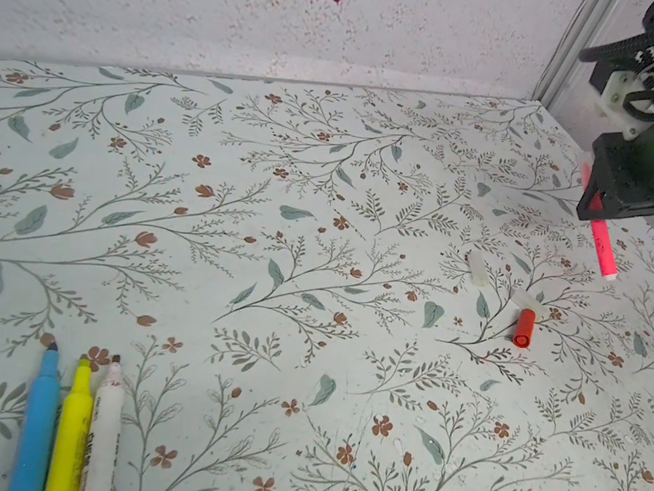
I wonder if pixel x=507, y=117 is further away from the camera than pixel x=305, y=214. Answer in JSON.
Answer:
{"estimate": true}
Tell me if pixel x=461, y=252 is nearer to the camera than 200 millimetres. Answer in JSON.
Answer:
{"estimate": false}
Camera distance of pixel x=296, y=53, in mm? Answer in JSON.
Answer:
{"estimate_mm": 659}
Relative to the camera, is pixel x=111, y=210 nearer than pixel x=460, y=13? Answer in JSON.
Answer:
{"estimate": true}
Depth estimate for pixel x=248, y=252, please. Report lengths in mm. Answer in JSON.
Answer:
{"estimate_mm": 426}
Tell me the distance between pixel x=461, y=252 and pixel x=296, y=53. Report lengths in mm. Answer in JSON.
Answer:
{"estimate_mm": 340}
